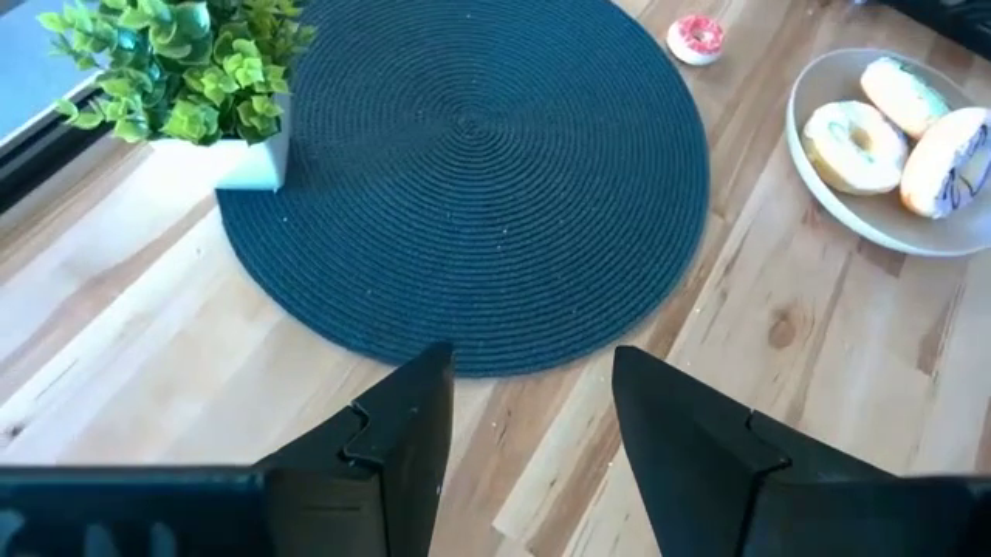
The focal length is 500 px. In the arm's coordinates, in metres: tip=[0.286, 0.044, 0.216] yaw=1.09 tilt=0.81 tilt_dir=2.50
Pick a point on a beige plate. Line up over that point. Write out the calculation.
Beige plate: pixel (875, 215)
Spot straight below the gripper: (461, 467)
Gap right in the picture ≈ 0.328 m
Gap up in the picture ≈ 0.191 m
Picture right, in the arm's axes = (cos(yaw), sin(yaw)) = (cos(1.09), sin(1.09)) = (0.462, 0.887)
Picture up, in the arm's axes = (-sin(yaw), cos(yaw)) = (-0.887, 0.462)
Move = gap right × picture right + gap up × picture up = 0.328 × (0.462, 0.887) + 0.191 × (-0.887, 0.462) = (-0.018, 0.379) m
New position = tip + move = (0.286, 0.044) + (-0.018, 0.379) = (0.268, 0.423) m
Distance to move = √((-0.018)² + 0.379²) = 0.379 m
Lined up to begin with (within 0.02 m)? 0.379 ≥ 0.02, so no
